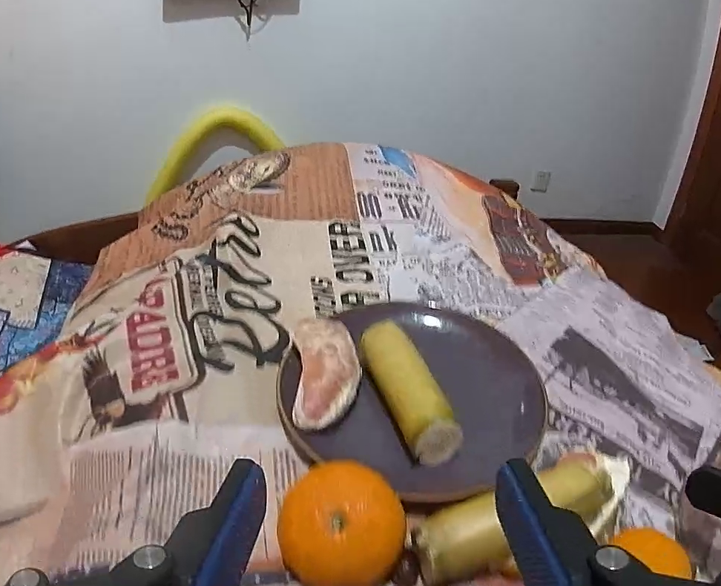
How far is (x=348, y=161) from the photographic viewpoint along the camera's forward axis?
0.686 m

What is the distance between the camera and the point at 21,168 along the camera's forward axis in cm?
118.8

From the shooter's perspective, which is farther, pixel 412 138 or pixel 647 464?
pixel 412 138

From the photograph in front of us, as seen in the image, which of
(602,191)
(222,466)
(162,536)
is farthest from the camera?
(602,191)

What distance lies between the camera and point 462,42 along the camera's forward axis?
1402 mm

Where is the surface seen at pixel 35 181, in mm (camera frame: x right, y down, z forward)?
(-1103, -418, 1236)

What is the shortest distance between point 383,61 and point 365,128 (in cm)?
24.6

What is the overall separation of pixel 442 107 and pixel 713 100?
140.7cm

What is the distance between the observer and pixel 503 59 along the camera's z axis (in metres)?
1.466

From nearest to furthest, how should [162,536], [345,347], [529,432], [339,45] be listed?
[162,536], [529,432], [345,347], [339,45]

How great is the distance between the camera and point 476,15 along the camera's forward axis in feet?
4.419

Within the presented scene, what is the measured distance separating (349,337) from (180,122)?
1275 millimetres

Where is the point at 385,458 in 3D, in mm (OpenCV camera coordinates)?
(15, 104, 275)

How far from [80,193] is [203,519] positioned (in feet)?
5.237

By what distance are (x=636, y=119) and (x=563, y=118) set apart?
1.475 feet

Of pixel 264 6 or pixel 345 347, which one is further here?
pixel 264 6

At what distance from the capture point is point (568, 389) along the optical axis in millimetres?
341

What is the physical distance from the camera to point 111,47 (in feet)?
3.623

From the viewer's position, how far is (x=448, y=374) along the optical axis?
0.343 metres

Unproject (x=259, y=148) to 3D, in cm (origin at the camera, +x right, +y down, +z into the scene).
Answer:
(-33.0, -47.9, 143.0)

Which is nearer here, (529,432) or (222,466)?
(222,466)

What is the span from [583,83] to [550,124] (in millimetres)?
240

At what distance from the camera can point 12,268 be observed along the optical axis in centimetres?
72.8
